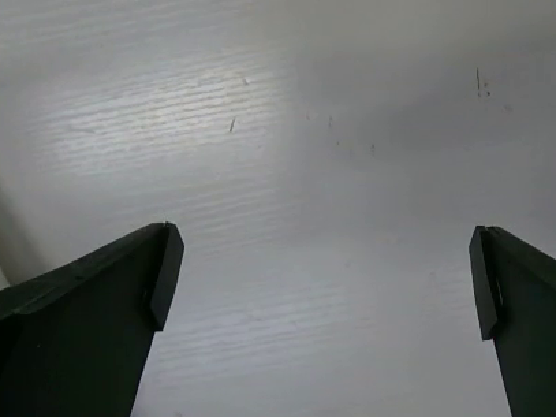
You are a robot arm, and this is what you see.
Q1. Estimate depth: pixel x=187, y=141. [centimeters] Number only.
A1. 25.8

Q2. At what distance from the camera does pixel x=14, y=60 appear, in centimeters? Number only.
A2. 25.8

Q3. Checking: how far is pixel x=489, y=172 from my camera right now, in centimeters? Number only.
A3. 24.2

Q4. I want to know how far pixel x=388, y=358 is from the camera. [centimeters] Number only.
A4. 27.6

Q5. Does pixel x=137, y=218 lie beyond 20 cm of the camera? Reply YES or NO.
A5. YES.

